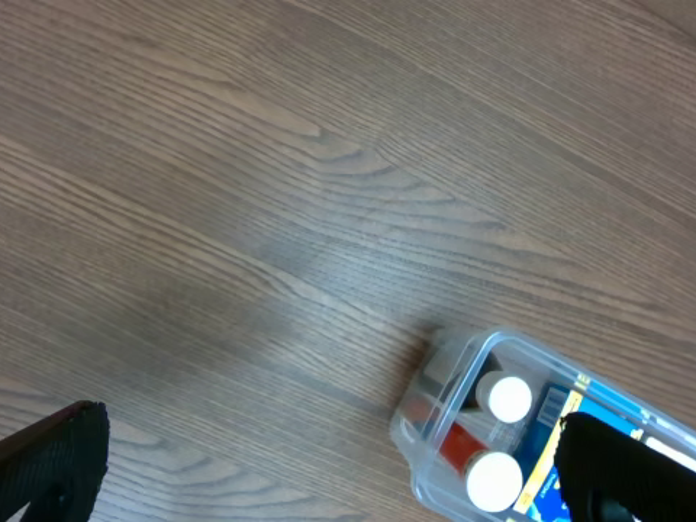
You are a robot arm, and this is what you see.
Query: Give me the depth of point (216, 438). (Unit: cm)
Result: Approximately 37.6 cm.
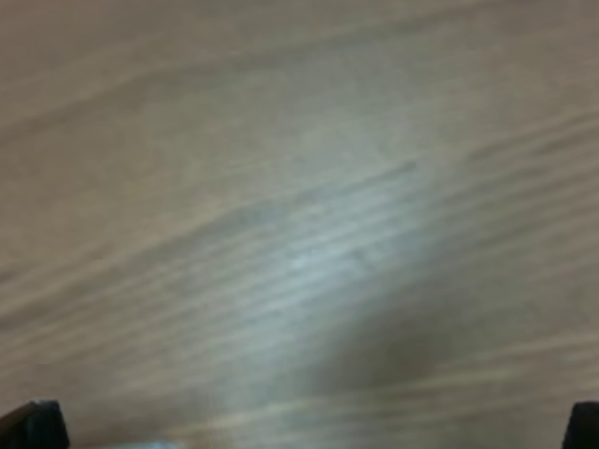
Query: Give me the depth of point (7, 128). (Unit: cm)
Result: Approximately 35.5 cm.
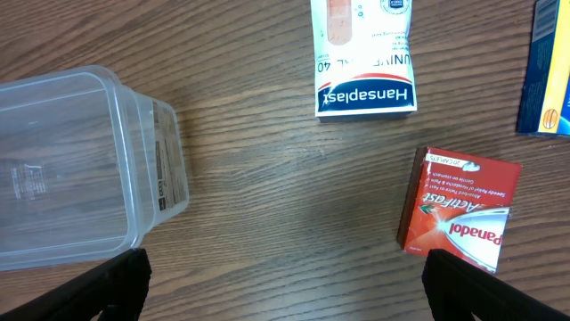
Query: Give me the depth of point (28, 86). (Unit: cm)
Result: Approximately 20.9 cm.
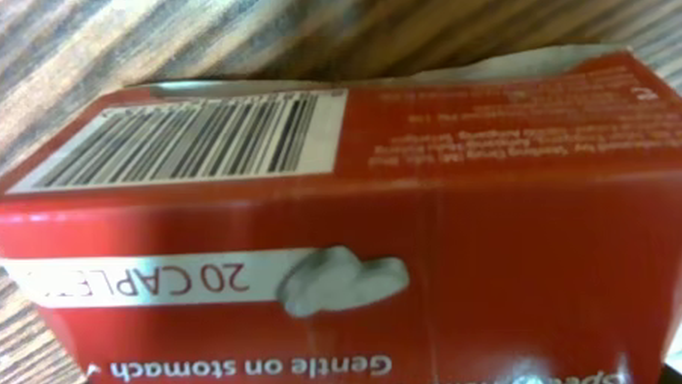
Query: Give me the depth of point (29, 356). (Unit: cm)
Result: Approximately 11.4 cm.
